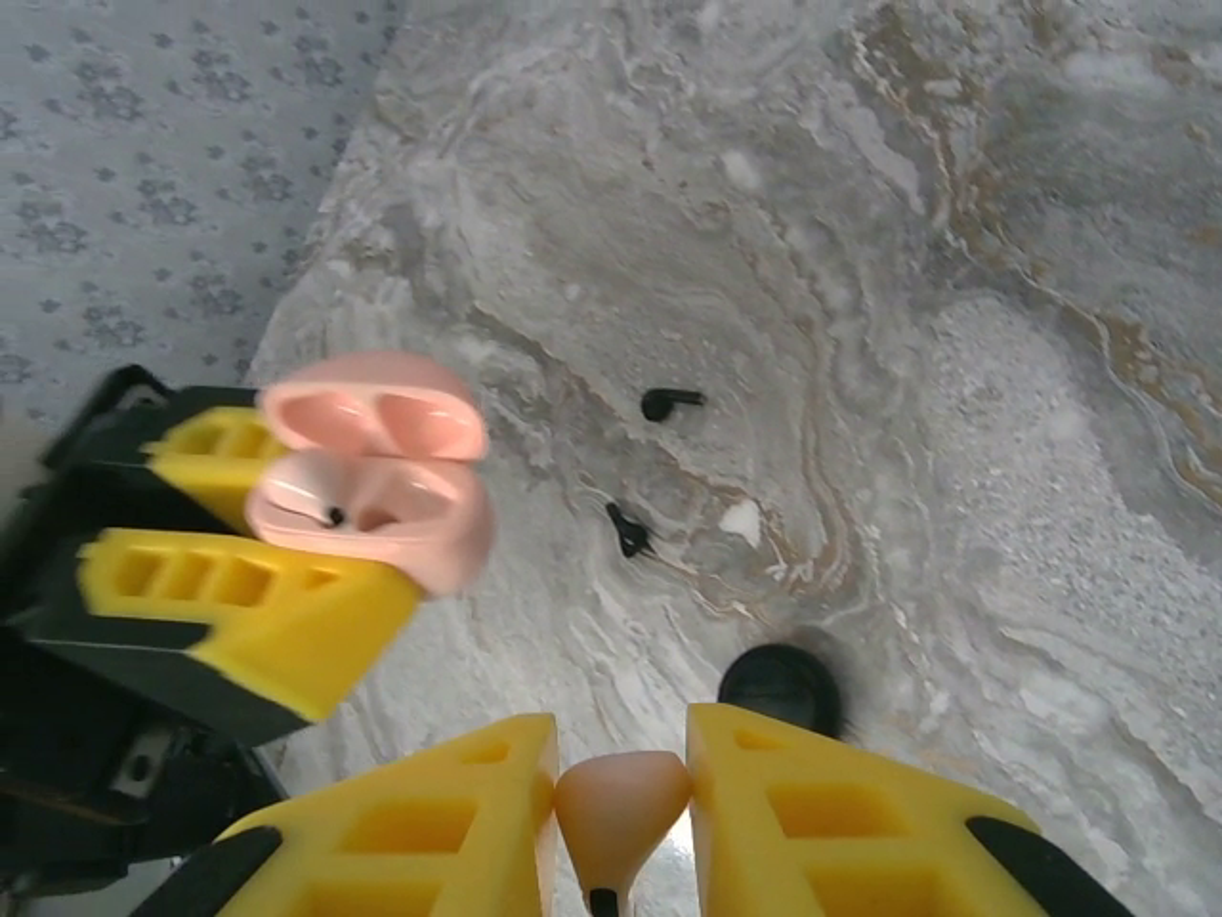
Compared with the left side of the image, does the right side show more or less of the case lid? Less.
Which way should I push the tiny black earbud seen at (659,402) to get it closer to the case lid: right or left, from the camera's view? Left.
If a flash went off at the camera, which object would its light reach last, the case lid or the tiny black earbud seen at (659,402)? The tiny black earbud.
